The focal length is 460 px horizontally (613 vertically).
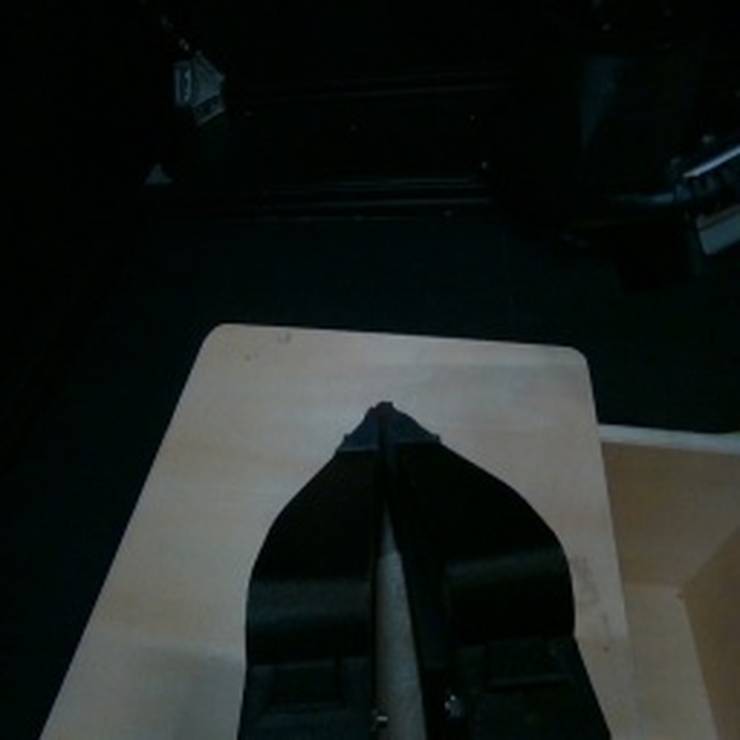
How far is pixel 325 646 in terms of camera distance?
7.0 cm

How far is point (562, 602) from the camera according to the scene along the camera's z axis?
7.1 cm
